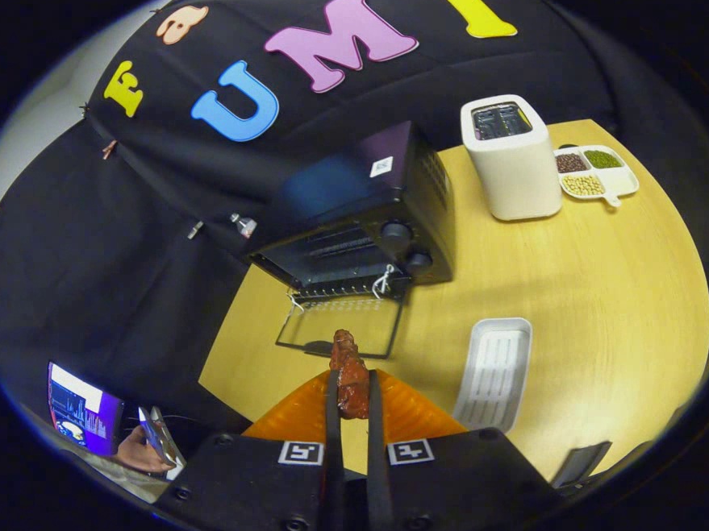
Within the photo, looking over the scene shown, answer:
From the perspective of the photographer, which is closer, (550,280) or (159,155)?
(550,280)

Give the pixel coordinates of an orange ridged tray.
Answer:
(407,416)

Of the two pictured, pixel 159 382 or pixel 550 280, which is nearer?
pixel 550 280

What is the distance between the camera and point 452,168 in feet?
1.780

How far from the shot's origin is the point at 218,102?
649 millimetres

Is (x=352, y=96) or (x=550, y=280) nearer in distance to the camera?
(x=550, y=280)

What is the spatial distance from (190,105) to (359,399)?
1098mm

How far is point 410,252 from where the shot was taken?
1.105 ft

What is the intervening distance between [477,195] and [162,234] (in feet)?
4.260

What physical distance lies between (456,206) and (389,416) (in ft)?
1.526

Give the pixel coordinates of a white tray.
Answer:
[494,372]

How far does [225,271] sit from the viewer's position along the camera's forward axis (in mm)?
1244

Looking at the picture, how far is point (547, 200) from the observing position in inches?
11.78

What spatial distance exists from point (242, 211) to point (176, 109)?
2.045ft

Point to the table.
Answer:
(601, 288)

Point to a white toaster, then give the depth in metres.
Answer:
(510, 159), 0.273 metres

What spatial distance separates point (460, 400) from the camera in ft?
0.830

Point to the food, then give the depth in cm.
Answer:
(351, 375), 12.3 cm

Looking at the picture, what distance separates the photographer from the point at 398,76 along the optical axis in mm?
525

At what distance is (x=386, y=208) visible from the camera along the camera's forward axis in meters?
0.280

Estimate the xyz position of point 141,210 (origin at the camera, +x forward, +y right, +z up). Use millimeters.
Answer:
(944, -1028, 306)

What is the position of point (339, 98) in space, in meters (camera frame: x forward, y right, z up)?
(0.626, -0.043, 0.560)
